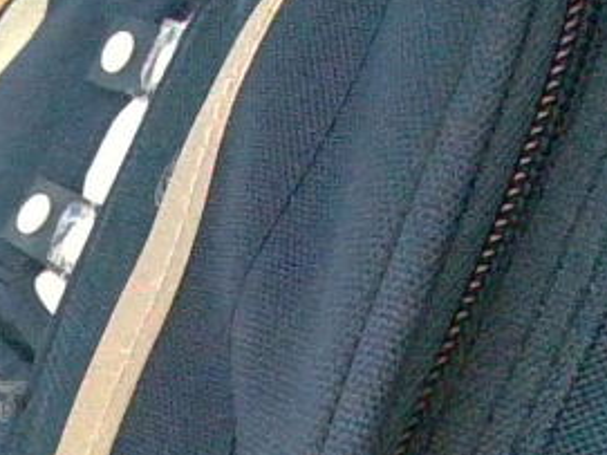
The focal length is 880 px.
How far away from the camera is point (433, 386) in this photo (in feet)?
0.28

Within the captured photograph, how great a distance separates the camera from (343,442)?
8.0cm

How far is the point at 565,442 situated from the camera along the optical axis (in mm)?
84

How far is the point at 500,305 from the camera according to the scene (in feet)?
0.29

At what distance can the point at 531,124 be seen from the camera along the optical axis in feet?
0.30

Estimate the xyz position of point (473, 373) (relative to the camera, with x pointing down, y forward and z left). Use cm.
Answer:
(1.5, 8.7, -1.7)

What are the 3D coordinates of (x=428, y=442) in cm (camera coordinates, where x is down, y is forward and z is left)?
(2.1, 8.6, -1.2)

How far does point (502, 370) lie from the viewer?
8.7 centimetres

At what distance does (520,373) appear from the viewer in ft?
0.28

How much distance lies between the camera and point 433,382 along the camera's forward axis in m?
0.09

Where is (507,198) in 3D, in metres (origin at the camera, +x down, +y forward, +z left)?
(-0.003, 0.090, -0.020)

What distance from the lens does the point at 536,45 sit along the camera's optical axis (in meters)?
0.09
